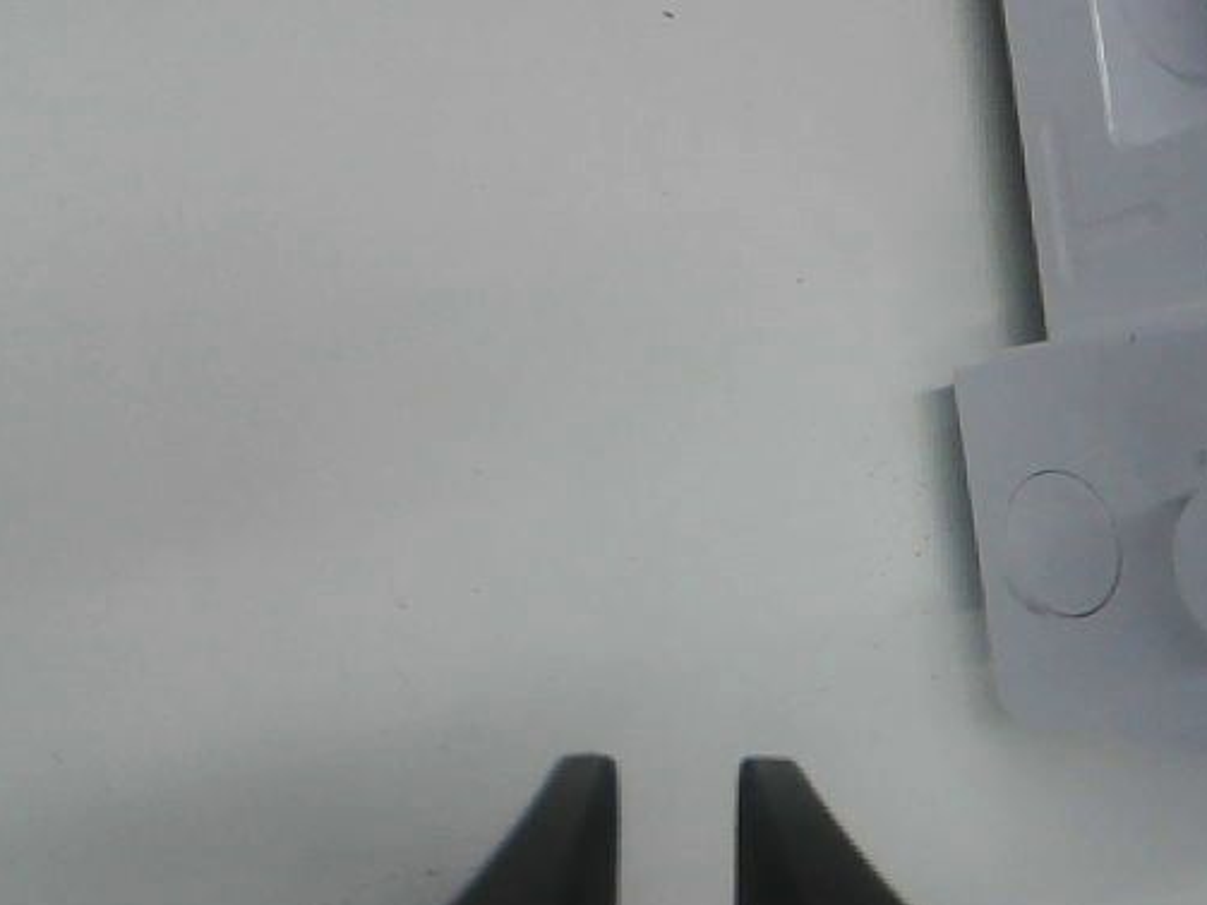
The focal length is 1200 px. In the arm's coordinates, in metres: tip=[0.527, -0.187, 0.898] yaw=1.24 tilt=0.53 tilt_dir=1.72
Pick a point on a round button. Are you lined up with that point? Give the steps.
Round button: pixel (1061, 538)
Going straight down, the gripper lands at: (349, 604)
Gap right in the picture ≈ 0.157 m
Gap up in the picture ≈ 0.010 m
Picture right, in the arm's axes = (cos(yaw), sin(yaw)) = (cos(1.24), sin(1.24)) = (0.325, 0.946)
Picture up, in the arm's axes = (-sin(yaw), cos(yaw)) = (-0.946, 0.325)
Move = gap right × picture right + gap up × picture up = 0.157 × (0.325, 0.946) + 0.010 × (-0.946, 0.325) = (0.042, 0.152) m
New position = tip + move = (0.527, -0.187) + (0.042, 0.152) = (0.569, -0.035) m
Distance to move = √(0.042² + 0.152²) = 0.158 m
Lined up (within 0.02 m)? 0.158 ≥ 0.02, so no
